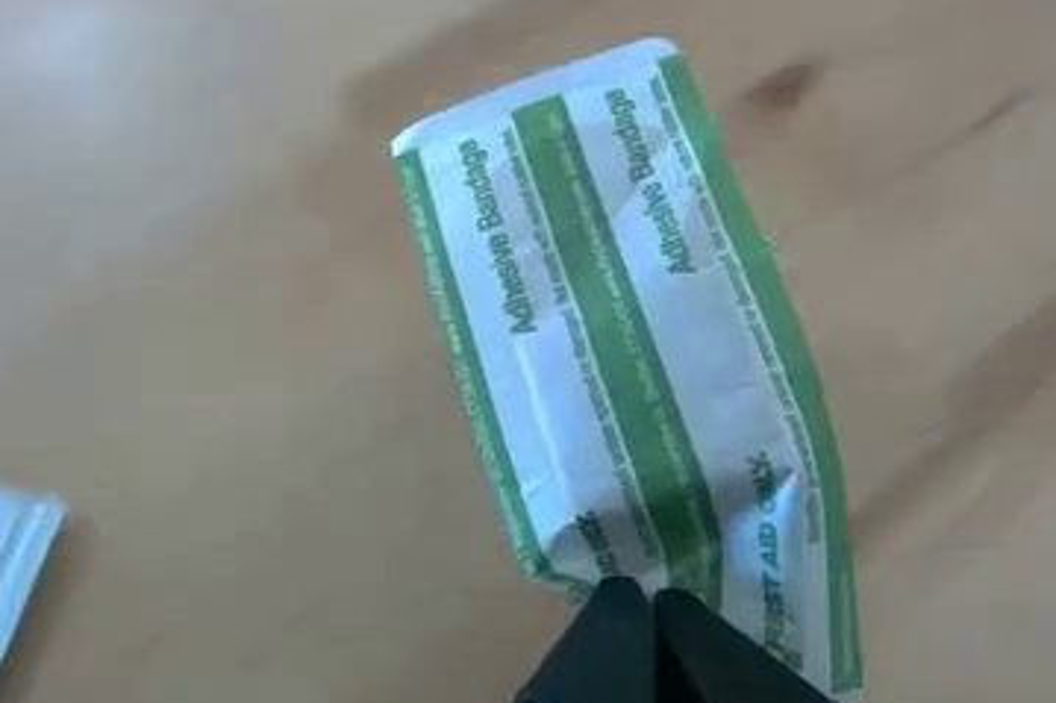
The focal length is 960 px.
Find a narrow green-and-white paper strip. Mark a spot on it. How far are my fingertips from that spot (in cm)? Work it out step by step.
Where the fingertips would meet: at (661, 627), depth ≈ 11.0 cm
Narrow green-and-white paper strip: at (633, 363), depth ≈ 11.1 cm
Ahead = object depth - fingertip depth = 11.1 - 11.0 = 0.1 cm
Right of the fingertips ≈ -0.3 cm
Down from the fingertips ≈ -3.0 cm
Straight-line distance = sqrt(ahead^2 + right^2 + down^2) = sqrt(0.1^2 + (-0.3)^2 + (-3.0)^2) = 3.0 cm
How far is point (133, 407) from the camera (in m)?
0.150
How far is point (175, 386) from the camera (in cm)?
15.1
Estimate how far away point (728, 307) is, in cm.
11.2
